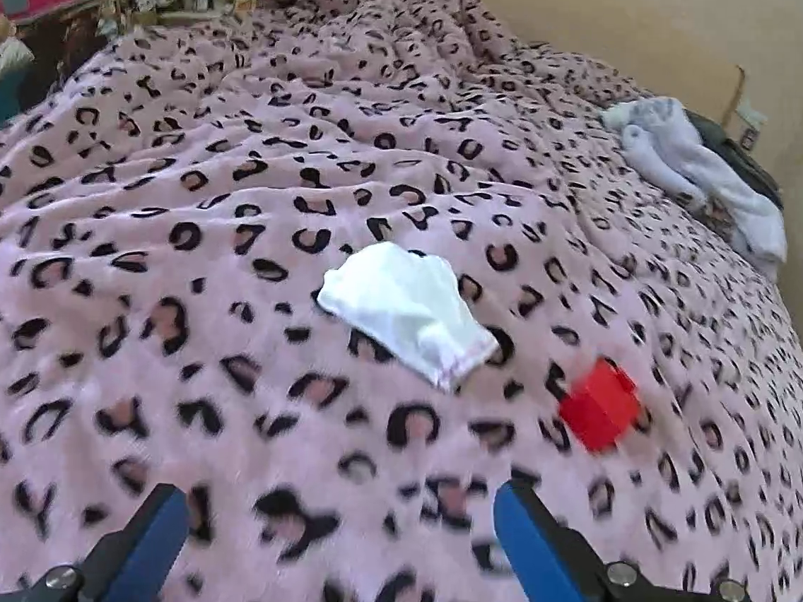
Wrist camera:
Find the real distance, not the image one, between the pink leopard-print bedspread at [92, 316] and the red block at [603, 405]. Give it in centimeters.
My estimate is 37.4 cm.

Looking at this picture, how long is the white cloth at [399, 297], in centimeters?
12.2 cm, roughly.

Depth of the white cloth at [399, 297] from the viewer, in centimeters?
29.1 cm from the camera.

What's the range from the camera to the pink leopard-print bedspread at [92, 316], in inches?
About 10.9 in from the camera.

